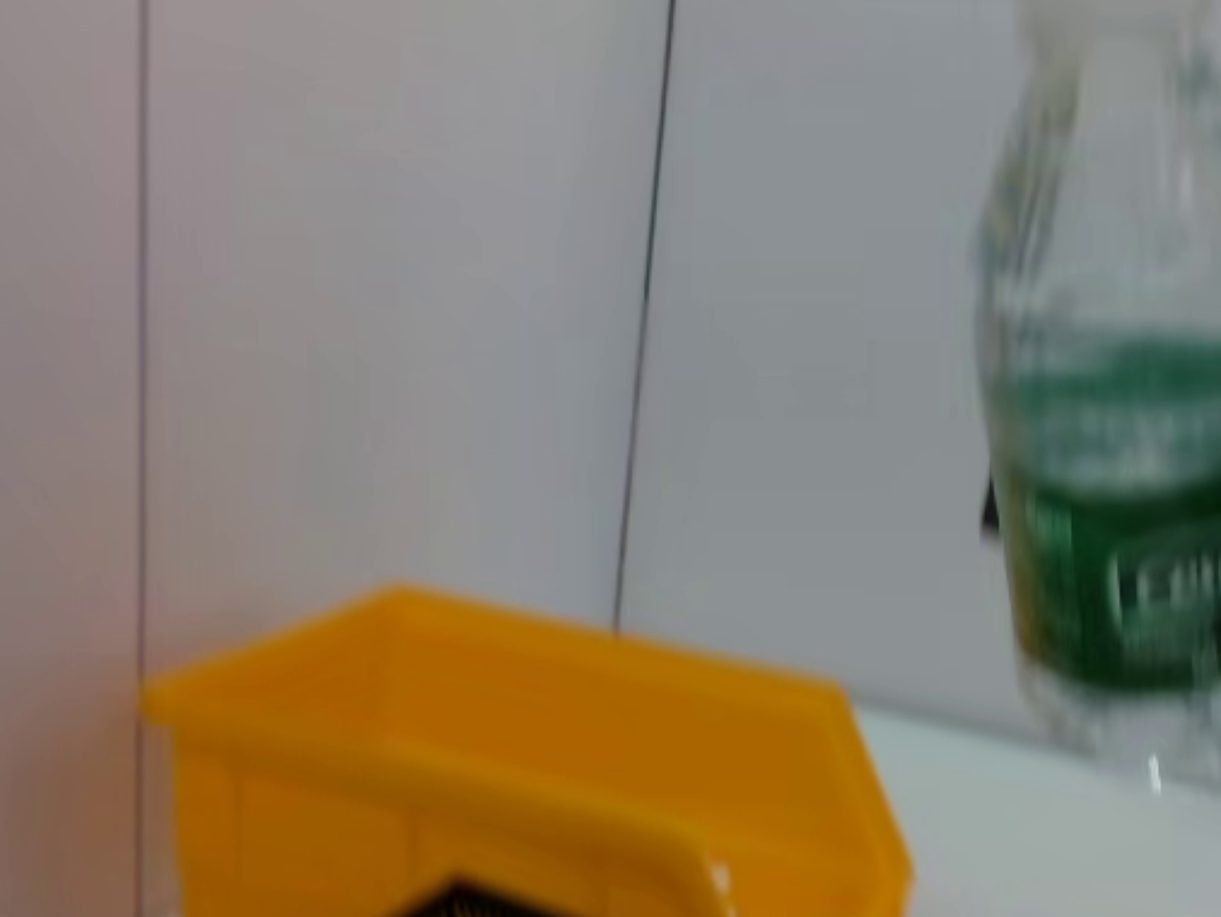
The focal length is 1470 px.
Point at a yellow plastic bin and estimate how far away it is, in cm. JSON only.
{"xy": [300, 761], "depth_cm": 42.5}
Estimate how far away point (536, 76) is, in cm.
68.5
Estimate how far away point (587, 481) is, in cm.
81.6
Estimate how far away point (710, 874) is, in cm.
38.4
